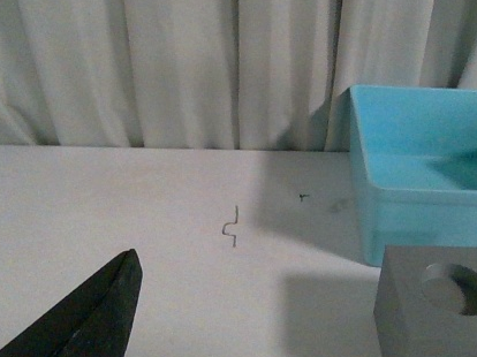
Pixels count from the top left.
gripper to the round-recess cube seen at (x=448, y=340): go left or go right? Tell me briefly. With the gripper as reference, the round-recess cube seen at (x=448, y=340) sits to the right.
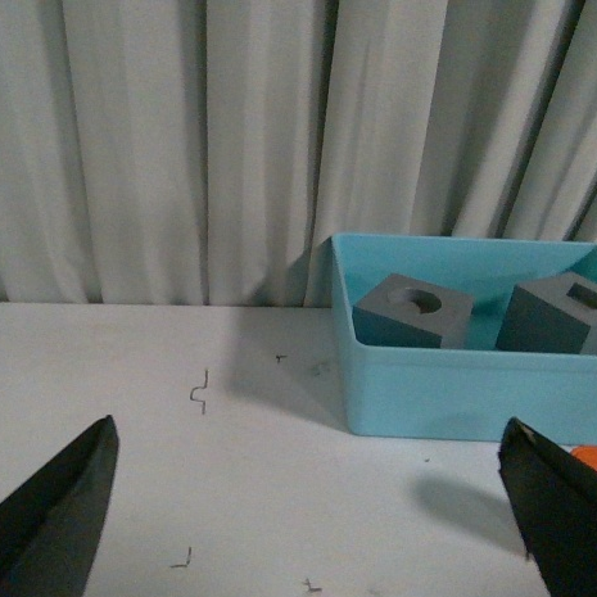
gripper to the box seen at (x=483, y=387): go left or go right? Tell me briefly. With the gripper as reference, the box seen at (x=483, y=387) sits to the right.
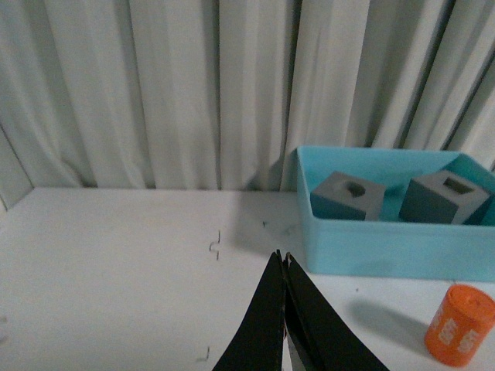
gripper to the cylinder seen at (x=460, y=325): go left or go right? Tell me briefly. With the gripper as reference, the cylinder seen at (x=460, y=325) sits to the right.
